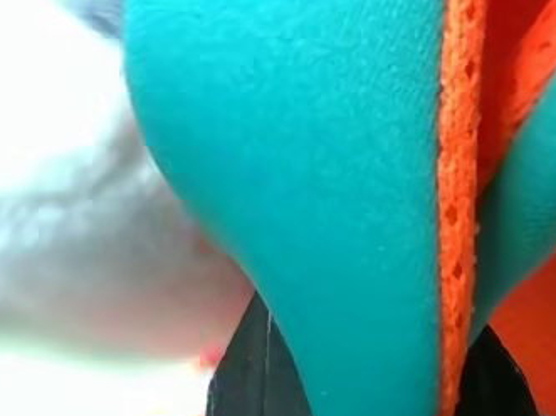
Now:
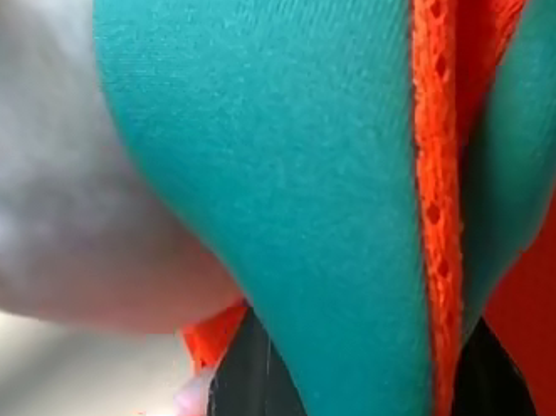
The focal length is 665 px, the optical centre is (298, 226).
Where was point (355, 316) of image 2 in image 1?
moved
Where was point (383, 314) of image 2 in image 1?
moved
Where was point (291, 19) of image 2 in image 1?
moved
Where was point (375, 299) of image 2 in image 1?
moved
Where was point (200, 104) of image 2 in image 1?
moved
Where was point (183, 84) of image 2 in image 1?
moved
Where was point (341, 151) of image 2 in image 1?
moved
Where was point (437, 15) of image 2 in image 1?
moved
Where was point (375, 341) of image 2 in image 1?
moved
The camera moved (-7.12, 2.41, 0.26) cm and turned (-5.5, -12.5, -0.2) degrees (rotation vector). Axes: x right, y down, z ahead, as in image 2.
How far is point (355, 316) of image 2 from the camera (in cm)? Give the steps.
Match in image 1: it moved, so can't triangulate
Estimated depth ≈ 6.8 cm
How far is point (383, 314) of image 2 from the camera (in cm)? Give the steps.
Match in image 1: it moved, so can't triangulate
Estimated depth ≈ 6.8 cm
